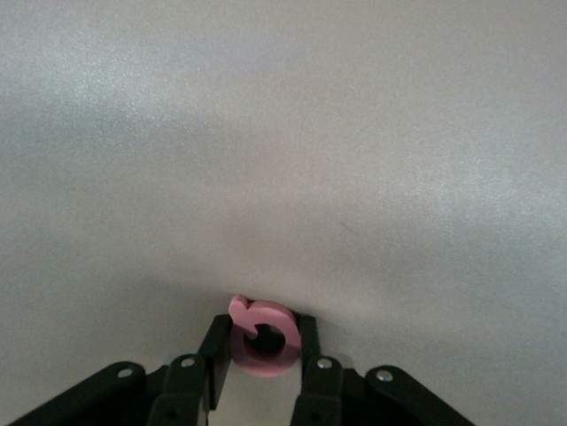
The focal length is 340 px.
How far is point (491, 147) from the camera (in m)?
0.143
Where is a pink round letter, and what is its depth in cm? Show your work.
Pixel: (267, 364)
Opposite edges: (264, 301), (264, 376)
Size in the image = 376 - 301 = 75 px
Actual size ~ 3.3 cm
Distance from the camera = focal length * actual size / size in the image = 340 * 3.3 / 75 = 15.0 cm
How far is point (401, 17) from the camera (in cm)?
13.7
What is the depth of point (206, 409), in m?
0.114
